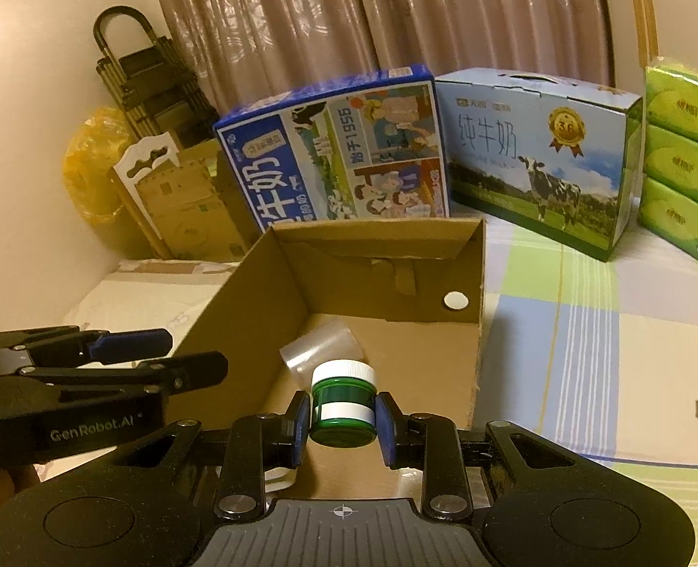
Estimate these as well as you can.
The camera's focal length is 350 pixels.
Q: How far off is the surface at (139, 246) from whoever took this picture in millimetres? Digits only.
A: 1405
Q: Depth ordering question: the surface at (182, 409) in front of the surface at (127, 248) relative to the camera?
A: Yes
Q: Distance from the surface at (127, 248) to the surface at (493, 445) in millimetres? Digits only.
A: 1720
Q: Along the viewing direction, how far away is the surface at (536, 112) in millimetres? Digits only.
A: 343
